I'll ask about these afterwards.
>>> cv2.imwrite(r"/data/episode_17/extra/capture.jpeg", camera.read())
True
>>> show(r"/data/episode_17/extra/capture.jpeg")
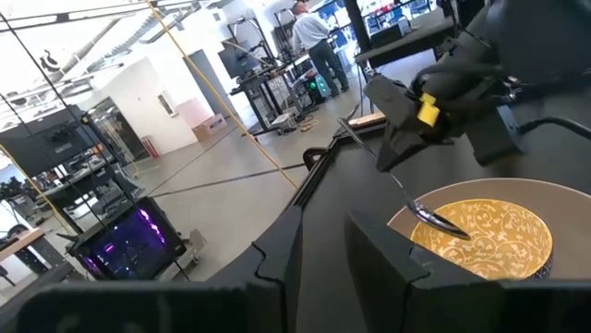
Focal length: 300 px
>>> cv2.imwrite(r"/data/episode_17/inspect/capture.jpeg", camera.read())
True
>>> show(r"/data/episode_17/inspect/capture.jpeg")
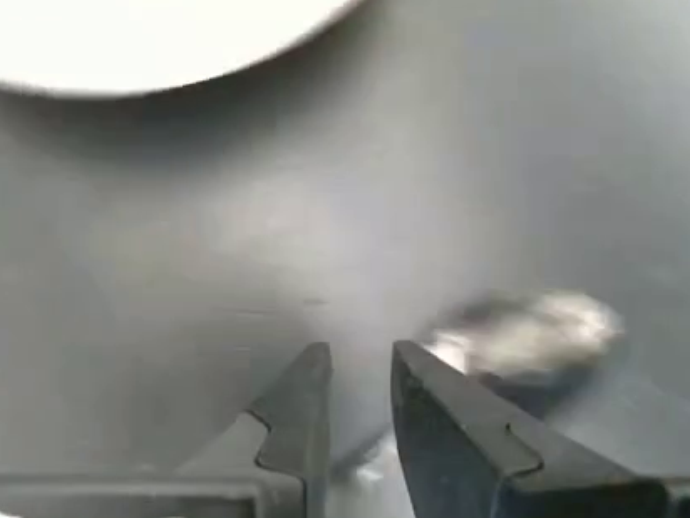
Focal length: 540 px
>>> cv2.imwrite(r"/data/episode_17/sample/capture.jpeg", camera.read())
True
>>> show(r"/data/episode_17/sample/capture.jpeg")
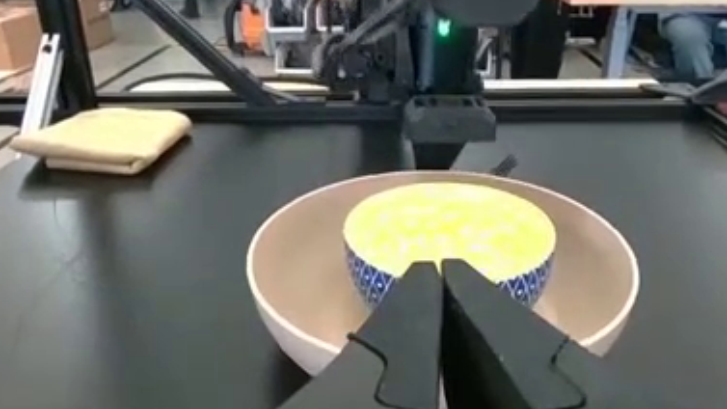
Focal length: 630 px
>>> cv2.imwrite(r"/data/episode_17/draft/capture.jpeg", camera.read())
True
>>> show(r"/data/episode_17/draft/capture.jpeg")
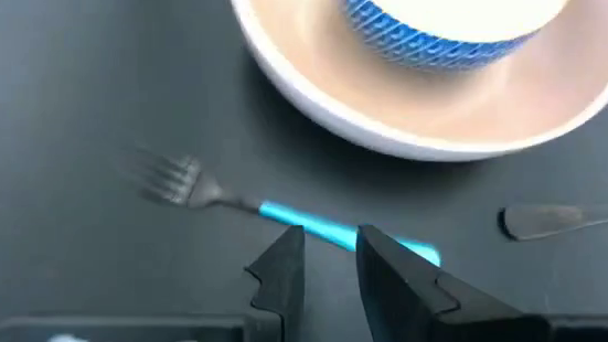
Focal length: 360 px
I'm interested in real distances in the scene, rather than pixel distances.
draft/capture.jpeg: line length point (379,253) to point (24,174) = 0.2 m
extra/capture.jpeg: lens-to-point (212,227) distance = 2.9 m
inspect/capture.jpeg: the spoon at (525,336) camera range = 0.2 m
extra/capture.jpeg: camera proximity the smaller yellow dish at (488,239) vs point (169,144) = the smaller yellow dish at (488,239)
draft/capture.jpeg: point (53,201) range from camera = 0.2 m
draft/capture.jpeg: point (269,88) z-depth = 0.2 m
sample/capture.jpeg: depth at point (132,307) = 0.4 m
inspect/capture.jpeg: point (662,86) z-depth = 0.2 m
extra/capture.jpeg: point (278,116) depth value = 5.2 m
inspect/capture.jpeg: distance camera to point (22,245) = 0.2 m
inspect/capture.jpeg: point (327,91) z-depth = 0.2 m
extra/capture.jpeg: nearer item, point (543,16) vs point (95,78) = point (543,16)
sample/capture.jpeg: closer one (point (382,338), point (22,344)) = point (382,338)
